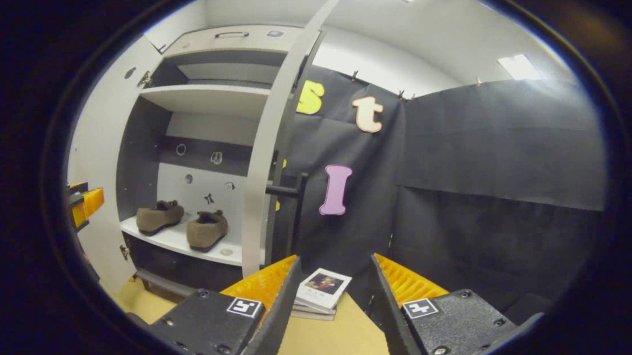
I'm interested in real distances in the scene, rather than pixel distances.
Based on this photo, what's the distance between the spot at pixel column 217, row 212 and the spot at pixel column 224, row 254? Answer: ~7.5 in.
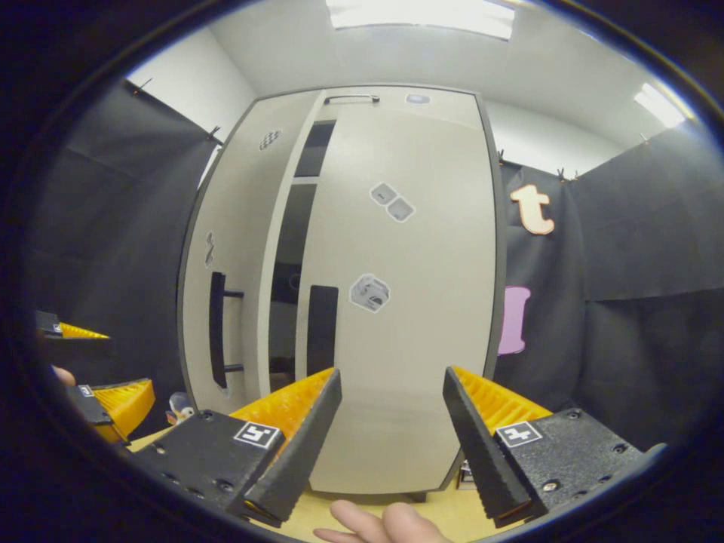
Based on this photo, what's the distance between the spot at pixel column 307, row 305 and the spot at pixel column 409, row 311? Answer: ~4.1 in.
